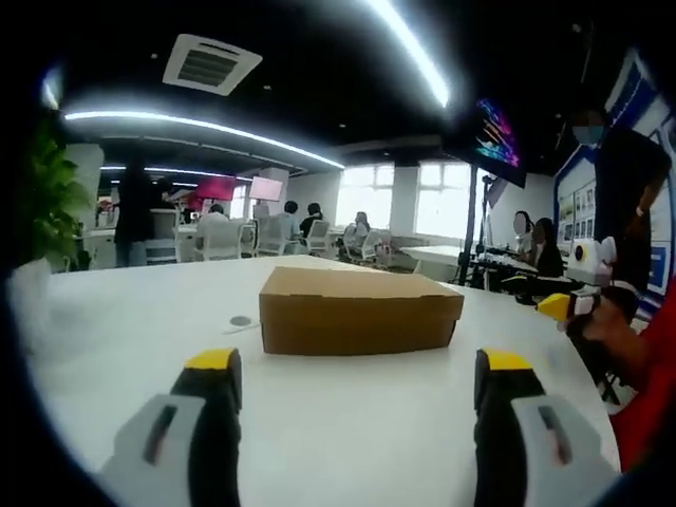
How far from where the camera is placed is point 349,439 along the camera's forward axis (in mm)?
152

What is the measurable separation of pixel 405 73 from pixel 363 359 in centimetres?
284.5

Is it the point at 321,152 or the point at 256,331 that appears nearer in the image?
the point at 256,331

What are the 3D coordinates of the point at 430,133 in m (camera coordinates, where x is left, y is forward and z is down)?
(-1.449, 3.586, -2.349)

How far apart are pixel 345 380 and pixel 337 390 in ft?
0.073

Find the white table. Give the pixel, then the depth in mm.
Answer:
(349, 423), 174 mm

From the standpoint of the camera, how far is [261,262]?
88.8cm

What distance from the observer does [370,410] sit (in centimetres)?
19.5

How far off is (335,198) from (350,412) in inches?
233.60

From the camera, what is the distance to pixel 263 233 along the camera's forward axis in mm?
3143

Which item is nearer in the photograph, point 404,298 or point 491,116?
point 404,298

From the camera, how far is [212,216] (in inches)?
80.38

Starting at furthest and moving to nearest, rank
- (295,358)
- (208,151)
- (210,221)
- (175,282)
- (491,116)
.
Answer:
(208,151), (210,221), (491,116), (175,282), (295,358)

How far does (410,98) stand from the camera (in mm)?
2468

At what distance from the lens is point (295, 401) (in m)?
0.195

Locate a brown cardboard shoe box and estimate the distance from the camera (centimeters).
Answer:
(359, 311), 28.8 centimeters

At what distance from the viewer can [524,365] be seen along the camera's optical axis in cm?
6.8

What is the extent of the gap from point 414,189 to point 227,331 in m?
5.117

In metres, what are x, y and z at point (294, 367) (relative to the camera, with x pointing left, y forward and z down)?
(0.077, 0.259, 0.142)
